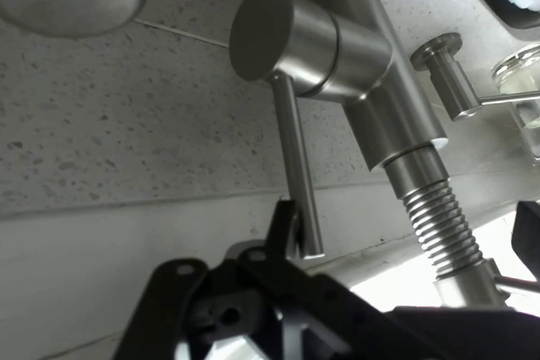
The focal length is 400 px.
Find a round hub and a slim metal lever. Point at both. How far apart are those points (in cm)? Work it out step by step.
Round hub: at (313, 47), depth ~ 17.8 cm
Slim metal lever: at (297, 164), depth ~ 16.3 cm
Offset in the image plane ~ 5.2 cm
Depth offset = 17.8 - 16.3 = 1.5 cm
Distance = sqrt(offset in the image plane**2 + depth offset**2) = sqrt(5.2**2 + 1.5**2) = 5.4 cm
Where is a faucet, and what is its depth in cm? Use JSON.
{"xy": [389, 101], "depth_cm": 21.9}
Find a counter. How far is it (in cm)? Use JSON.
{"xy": [81, 156], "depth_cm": 16.3}
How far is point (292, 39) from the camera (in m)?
0.17
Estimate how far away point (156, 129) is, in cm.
19.4
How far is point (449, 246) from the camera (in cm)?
20.5
